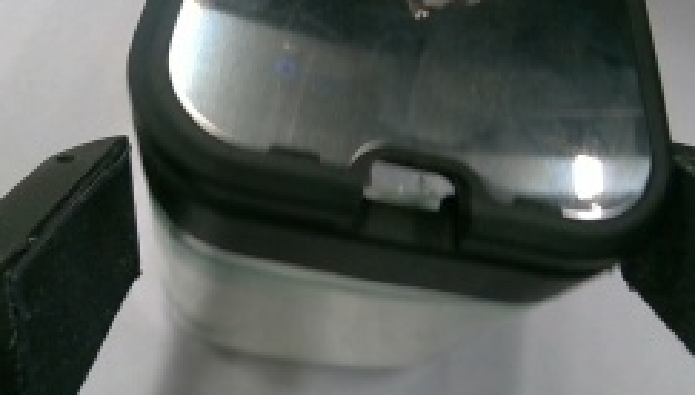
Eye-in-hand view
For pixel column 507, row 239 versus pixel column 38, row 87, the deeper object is pixel column 38, row 87.
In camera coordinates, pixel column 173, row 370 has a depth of 14.3 cm.
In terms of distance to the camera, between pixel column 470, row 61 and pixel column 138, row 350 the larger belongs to pixel column 138, row 350.
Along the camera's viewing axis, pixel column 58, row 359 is 7.6 cm out.
